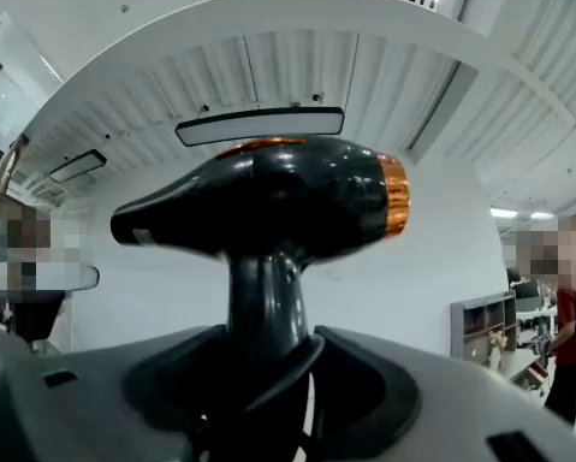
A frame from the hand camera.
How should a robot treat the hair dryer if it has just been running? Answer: Keep clear of the hot nozzle.
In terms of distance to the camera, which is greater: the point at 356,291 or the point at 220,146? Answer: The point at 220,146
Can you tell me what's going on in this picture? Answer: A wide, curved view from a gripper shows its jaws around the handle of a black hair dryer, in a bright room with white walls and people at the sides.
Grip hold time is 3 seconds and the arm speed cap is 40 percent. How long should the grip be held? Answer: 3 seconds
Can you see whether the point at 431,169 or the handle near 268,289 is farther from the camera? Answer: The point at 431,169
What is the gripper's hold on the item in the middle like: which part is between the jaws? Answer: The handle is between the two jaws, with the body above them.
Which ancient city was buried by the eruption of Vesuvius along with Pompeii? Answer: Herculaneum
